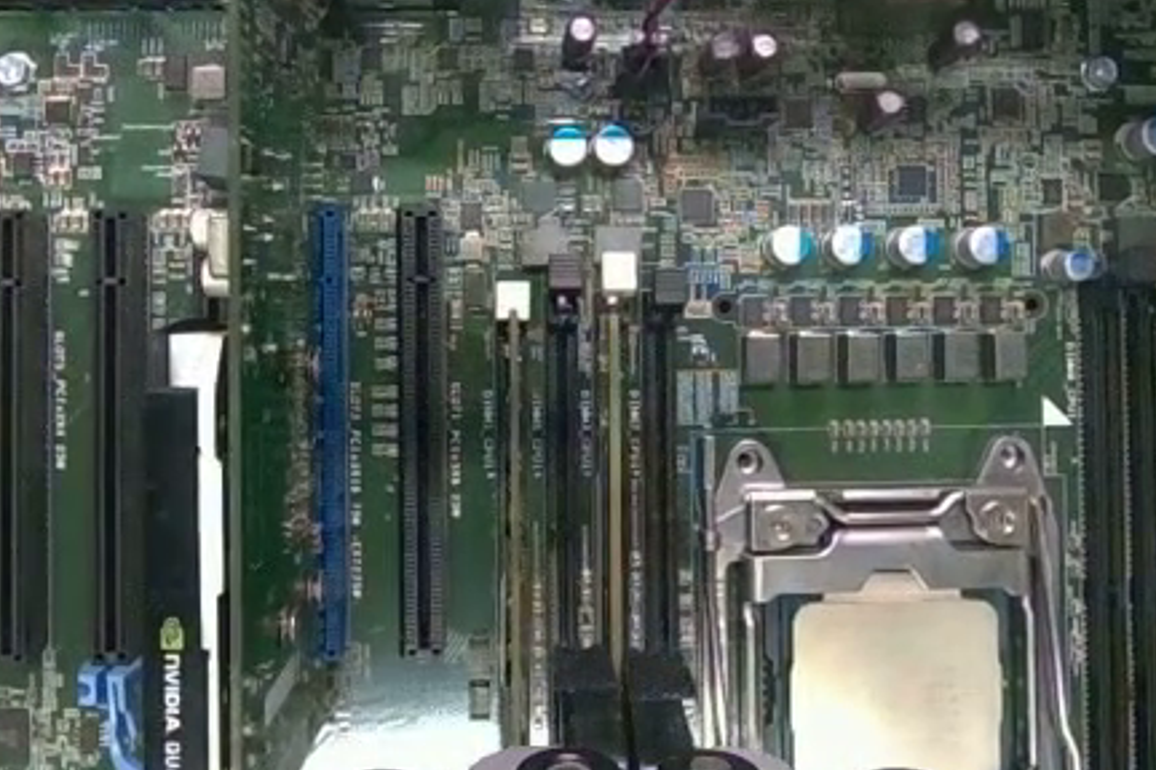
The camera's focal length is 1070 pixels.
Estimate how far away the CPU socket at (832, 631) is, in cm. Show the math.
True size: about 7.6 cm
Endpoints: (699, 633), (1063, 629)
Apparent size = sqrt((1063 - 699)^2 + (633 - 629)^2) = 364 px
Depth = focal length * true size / apparent size = 1070 * 7.6 / 364 = 22.3 cm
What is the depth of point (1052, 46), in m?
0.228
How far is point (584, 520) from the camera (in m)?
0.218
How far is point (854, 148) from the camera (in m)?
0.225
